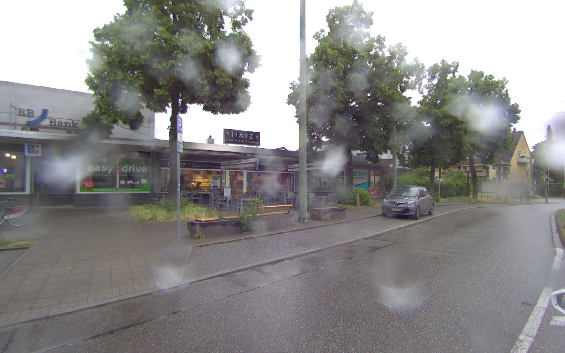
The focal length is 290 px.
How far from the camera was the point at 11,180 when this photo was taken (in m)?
15.1

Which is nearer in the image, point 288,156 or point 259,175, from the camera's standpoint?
point 288,156

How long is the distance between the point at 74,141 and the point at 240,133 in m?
9.66

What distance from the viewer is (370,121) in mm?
18352

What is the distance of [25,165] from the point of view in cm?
1533

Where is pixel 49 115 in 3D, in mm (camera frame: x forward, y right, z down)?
(14977, -12143, -3129)

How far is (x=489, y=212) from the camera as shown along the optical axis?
8.40 metres

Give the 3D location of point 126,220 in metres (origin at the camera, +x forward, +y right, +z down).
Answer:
(11.00, -5.99, 1.54)

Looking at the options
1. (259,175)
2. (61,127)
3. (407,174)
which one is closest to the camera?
(61,127)

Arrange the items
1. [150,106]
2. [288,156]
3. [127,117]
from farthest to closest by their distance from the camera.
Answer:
[288,156] > [127,117] > [150,106]

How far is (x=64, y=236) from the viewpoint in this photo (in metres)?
8.06

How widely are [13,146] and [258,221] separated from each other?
574 inches

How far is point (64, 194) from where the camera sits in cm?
1734

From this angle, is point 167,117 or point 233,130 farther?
point 233,130

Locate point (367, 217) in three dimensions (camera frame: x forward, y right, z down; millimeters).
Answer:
(12891, 3700, 1673)

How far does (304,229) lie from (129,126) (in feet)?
33.8

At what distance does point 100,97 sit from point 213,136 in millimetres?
15846

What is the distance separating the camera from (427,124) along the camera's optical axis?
24392 mm

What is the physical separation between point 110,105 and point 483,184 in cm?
3591

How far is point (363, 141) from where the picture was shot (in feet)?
65.0

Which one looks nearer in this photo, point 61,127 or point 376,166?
point 61,127

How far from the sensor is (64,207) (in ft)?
50.1

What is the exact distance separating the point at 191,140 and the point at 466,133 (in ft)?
76.0
